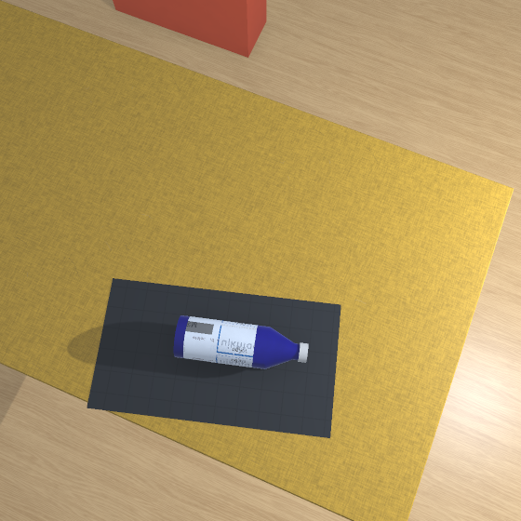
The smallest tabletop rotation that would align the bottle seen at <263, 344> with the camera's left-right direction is 8 degrees.
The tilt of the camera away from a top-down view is 17 degrees.
